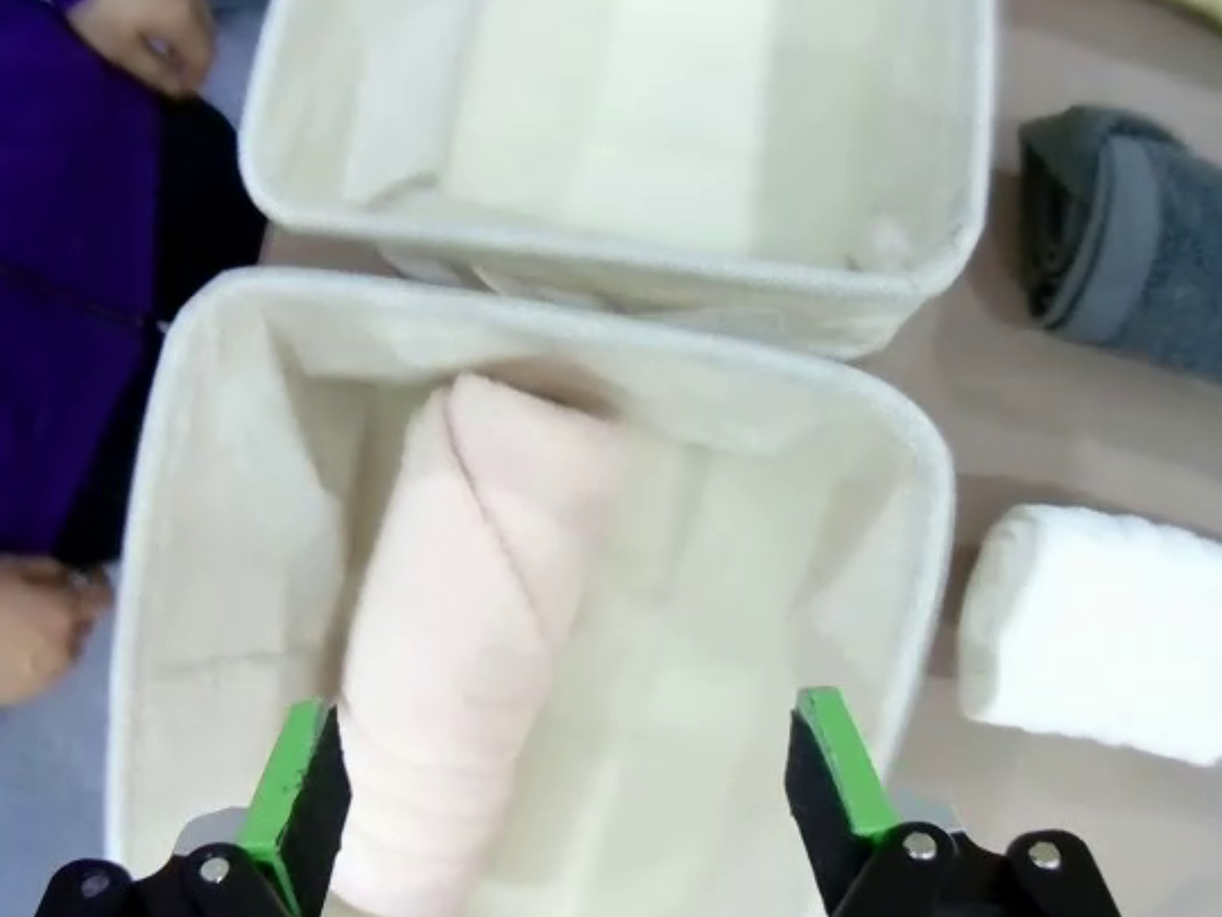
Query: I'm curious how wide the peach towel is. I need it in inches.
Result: 3 inches.
